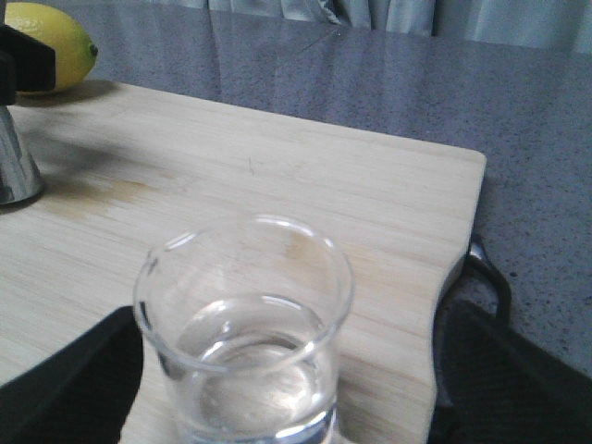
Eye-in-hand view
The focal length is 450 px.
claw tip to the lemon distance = 0.301 m.
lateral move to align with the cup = Left 0.019 m.
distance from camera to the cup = 0.152 m.
